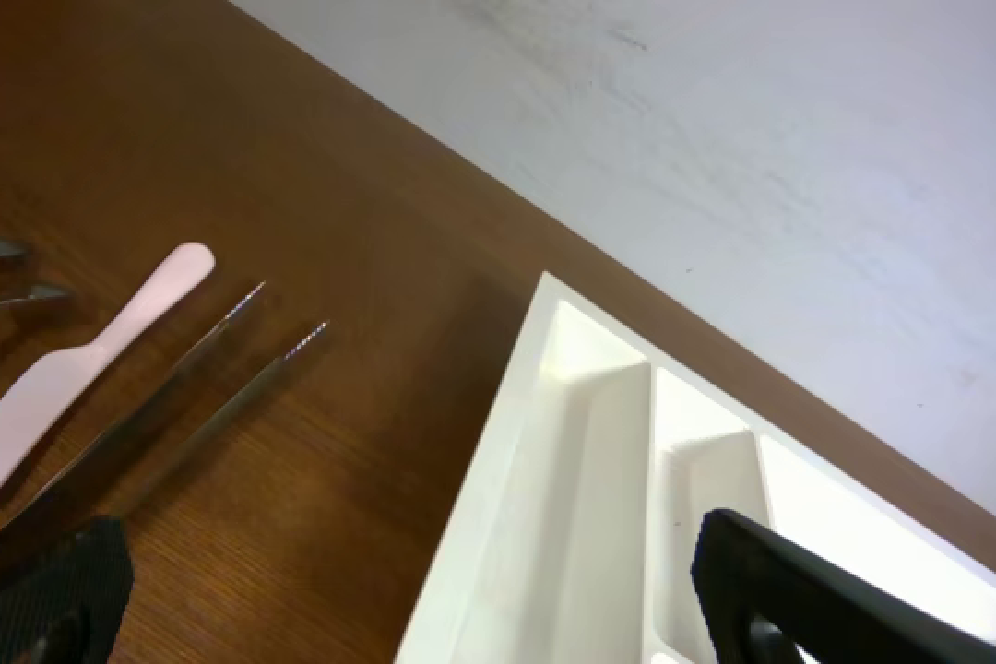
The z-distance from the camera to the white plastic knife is 0.241 m.
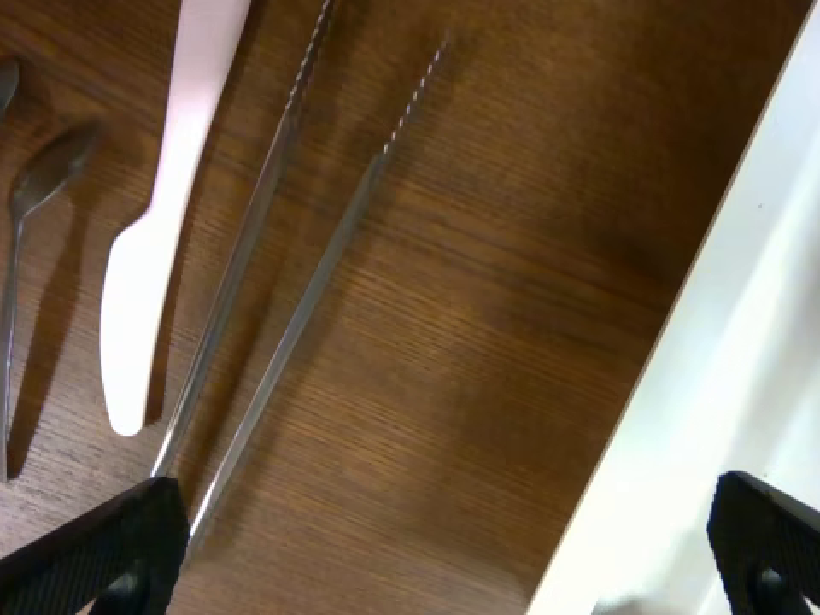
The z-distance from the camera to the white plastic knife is 0.196 m.
